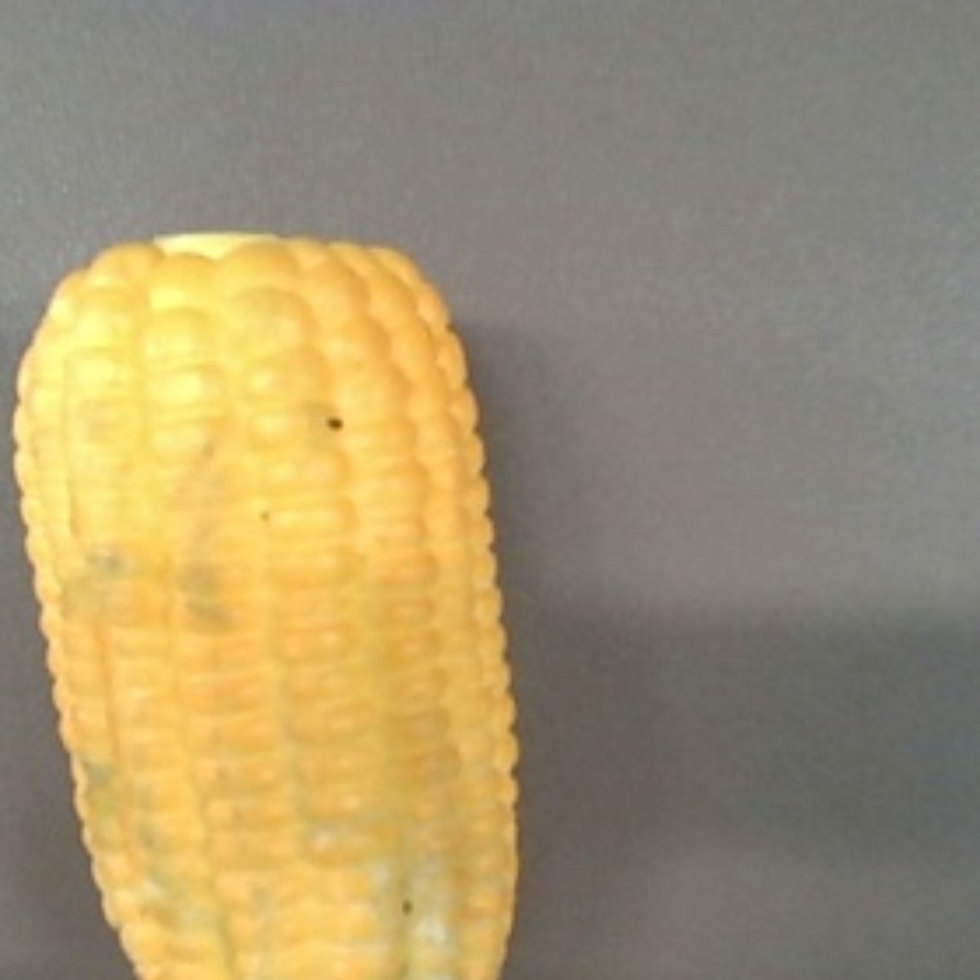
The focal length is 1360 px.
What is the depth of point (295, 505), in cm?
13.1
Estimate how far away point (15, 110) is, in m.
0.167
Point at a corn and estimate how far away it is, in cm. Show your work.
Location: (253, 488)
Endpoints: (94, 856), (513, 792)
Span in the image = sqrt((513 - 94)^2 + (856 - 792)^2) = 424 px
Physical span: about 4.4 cm
Depth = focal length * physical span / span in the image = 1360 * 4.4 / 424 = 14.1 cm
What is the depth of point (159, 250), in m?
0.138
